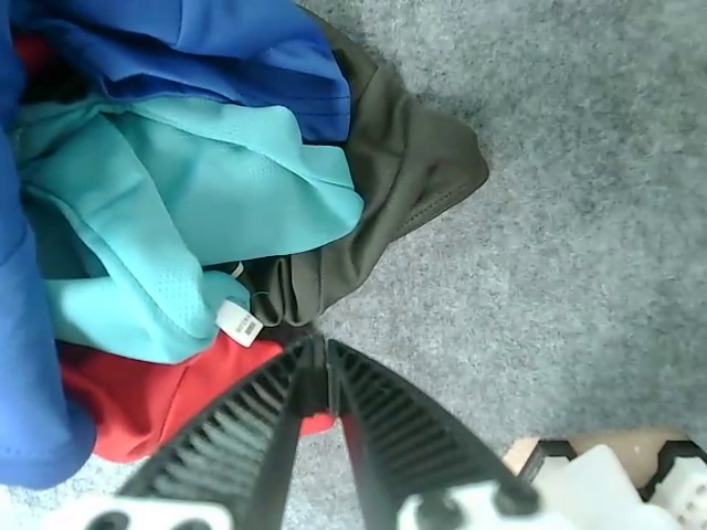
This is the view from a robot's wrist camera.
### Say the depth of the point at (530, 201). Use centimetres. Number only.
22

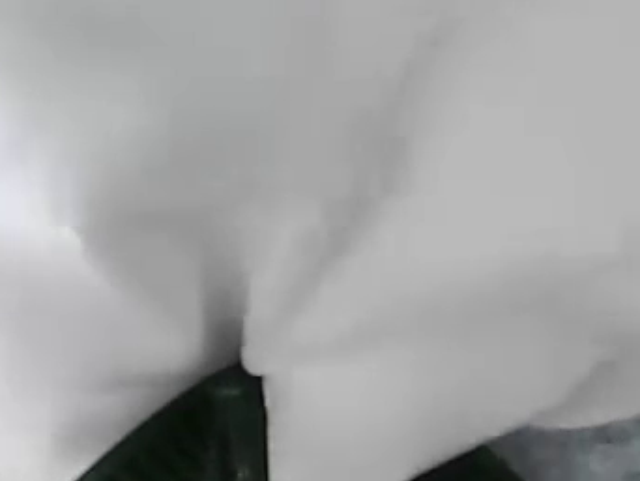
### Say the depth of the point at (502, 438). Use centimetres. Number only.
13

